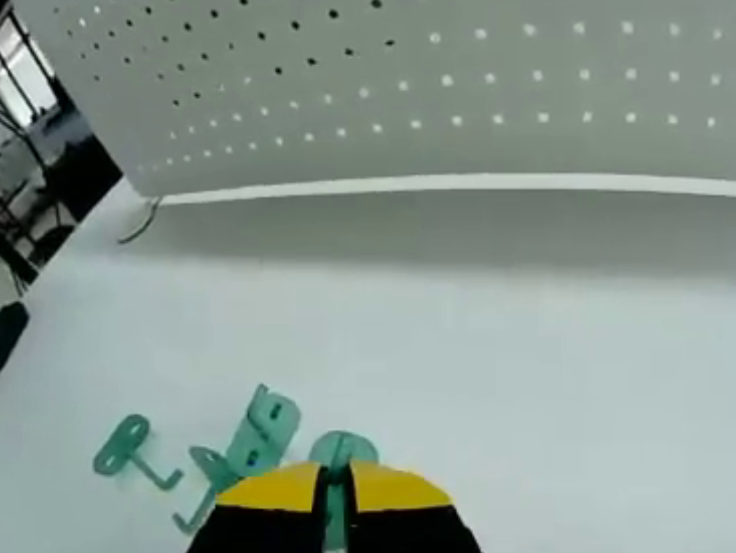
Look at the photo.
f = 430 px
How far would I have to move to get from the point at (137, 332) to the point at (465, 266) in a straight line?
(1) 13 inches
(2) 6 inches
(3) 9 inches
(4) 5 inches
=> 3
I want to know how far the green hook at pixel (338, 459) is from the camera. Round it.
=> 5 inches
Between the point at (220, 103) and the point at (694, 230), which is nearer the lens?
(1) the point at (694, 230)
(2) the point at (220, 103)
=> 1
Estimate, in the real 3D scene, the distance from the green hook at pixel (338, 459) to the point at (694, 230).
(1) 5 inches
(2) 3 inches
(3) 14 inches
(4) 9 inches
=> 4
